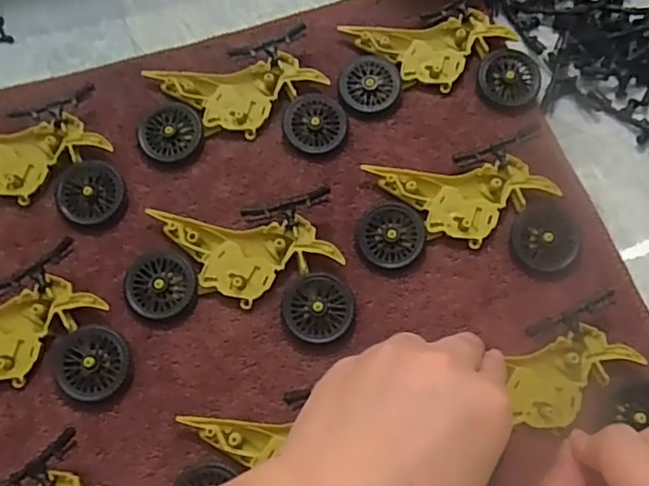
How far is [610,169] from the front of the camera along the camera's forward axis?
1.169 ft

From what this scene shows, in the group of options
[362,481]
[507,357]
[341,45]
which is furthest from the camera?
[341,45]

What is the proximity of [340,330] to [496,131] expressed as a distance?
0.155 meters

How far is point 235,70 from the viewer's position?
0.365 meters

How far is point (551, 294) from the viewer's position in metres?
0.322

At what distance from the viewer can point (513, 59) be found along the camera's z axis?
0.364 metres

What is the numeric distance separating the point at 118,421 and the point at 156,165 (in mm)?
142

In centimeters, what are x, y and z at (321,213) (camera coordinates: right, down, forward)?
(-0.2, -1.7, 33.8)

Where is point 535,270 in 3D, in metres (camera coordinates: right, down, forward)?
(0.115, 0.015, 0.325)

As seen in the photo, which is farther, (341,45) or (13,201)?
(341,45)

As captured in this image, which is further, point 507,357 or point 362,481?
point 507,357

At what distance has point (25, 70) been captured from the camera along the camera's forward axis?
373 mm

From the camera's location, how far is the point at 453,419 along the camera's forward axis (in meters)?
0.212

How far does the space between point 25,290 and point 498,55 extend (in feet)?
0.987

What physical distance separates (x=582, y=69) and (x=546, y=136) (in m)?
0.059

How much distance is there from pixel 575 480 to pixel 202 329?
0.193m

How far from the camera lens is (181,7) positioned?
392 mm

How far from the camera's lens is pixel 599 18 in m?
0.384

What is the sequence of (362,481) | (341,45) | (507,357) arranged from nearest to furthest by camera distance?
(362,481)
(507,357)
(341,45)

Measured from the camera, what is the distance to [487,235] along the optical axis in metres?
0.330

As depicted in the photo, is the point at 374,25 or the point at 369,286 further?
the point at 374,25

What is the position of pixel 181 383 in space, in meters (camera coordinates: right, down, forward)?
(-0.073, 0.072, 0.304)

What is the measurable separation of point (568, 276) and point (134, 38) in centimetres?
30.3
